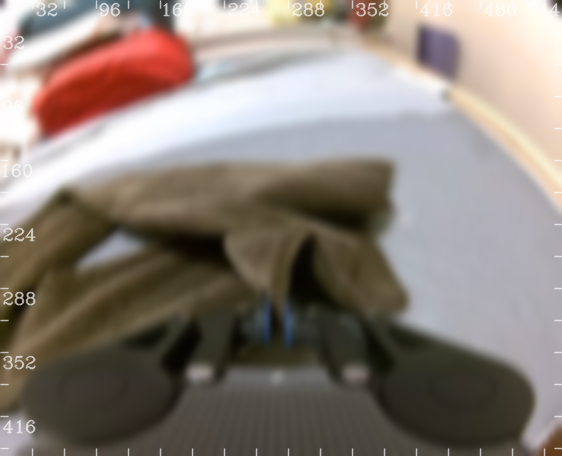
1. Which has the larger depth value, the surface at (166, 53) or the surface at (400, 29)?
surface at (400, 29)
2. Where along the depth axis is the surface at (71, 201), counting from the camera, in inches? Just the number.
13
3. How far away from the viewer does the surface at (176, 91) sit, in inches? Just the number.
27
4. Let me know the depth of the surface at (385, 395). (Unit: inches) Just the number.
2
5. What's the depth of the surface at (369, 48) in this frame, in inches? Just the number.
40
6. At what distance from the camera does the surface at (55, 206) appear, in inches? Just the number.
13
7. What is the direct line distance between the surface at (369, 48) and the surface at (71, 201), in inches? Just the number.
53
